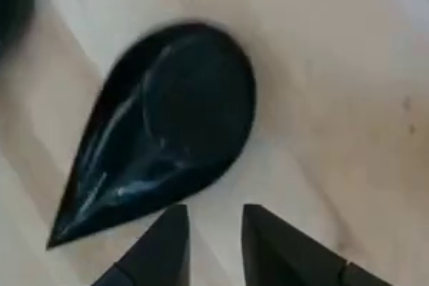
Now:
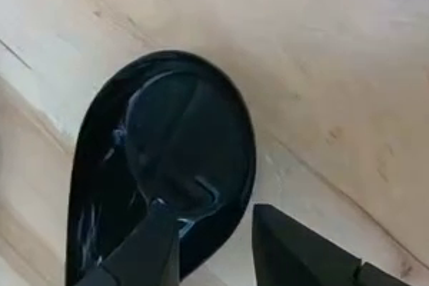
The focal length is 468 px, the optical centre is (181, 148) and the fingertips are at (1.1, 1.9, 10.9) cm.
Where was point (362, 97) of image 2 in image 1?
[347, 103]
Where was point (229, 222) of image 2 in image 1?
[214, 172]
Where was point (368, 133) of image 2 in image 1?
[343, 132]
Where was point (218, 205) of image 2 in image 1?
[209, 160]
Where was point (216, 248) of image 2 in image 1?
[195, 191]
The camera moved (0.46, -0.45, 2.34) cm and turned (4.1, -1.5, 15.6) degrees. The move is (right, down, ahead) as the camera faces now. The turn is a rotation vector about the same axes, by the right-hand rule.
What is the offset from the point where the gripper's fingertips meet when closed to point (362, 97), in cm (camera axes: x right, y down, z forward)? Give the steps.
Match in image 1: (347, 103)
Lens distortion: small
Corrected for the turn = (347, 103) rotated by (-4.1, 1.5, -15.6) degrees = (346, 91)
Parallax in x = 346 − 362 = -16 px
Pixels from centre = 346 − 181 = 165 px
Depth = (focal length × move right − pixels from centre × move ahead) / parallax = (468 × 0.46 − 165 × 2.34) / (-16) = (215.28 − 386.1) / (-16) = -170.82 / (-16) = 10.7 cm
Right of the camera = (x − centre x) × depth / focal length = (362 − 181) × 10.7 / 468 = 4.1 cm
Down from the camera = (y − centre y) × depth / focal length = (97 − 148) × 10.7 / 468 = -1.2 cm
Offset = (right, down, depth) − fingertips = (4.1, -1.2, 10.7) − (1.1, 1.9, 10.9) = (3.0, -3.1, -0.2) cm
If I closed now, would that point be between the fingertips? no
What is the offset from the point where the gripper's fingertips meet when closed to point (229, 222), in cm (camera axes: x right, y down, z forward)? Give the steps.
Match in image 1: (214, 172)
Lens distortion: small
Corrected for the turn = (214, 172) rotated by (-4.1, 1.5, -15.6) degrees = (236, 194)
Parallax in y = 194 − 222 = -28 px
Pixels from centre = 194 − 148 = 46 px
Depth = (focal length × move down − pixels from centre × move ahead) / parallax = (468 × (-0.45) − 46 × 2.34) / (-28) = (-210.6 − 107.64) / (-28) = -318.24 / (-28) = 11.4 cm
Right of the camera = (x − centre x) × depth / focal length = (229 − 181) × 11.4 / 468 = 1.2 cm
Down from the camera = (y − centre y) × depth / focal length = (222 − 148) × 11.4 / 468 = 1.8 cm
Offset = (right, down, depth) − fingertips = (1.2, 1.8, 11.4) − (1.1, 1.9, 10.9) = (0.1, -0.1, 0.5) cm
If I closed now, would that point be between the fingertips? yes
